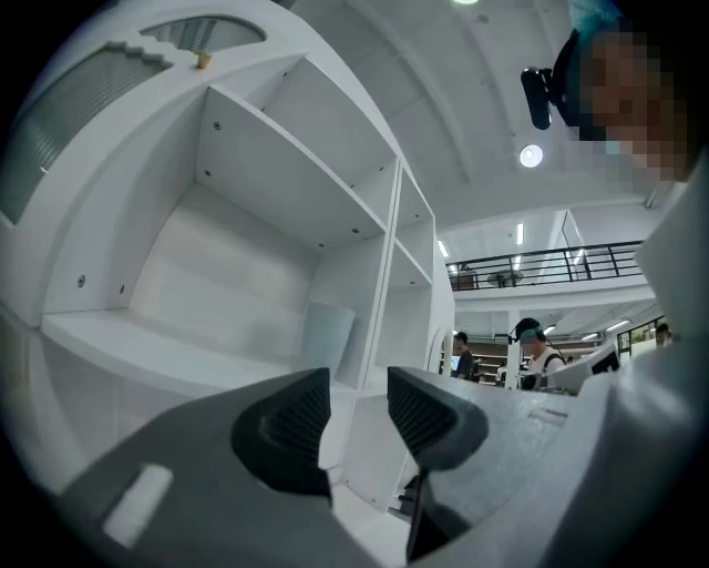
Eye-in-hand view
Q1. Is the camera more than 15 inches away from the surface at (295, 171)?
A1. No

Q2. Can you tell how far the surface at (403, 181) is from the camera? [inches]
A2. 19.5 inches

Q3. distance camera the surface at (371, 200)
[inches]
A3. 16.6 inches

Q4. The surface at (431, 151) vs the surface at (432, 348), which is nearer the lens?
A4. The surface at (432, 348)

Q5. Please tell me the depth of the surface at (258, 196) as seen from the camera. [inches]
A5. 11.4 inches

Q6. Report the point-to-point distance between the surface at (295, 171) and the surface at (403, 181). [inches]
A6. 16.0 inches

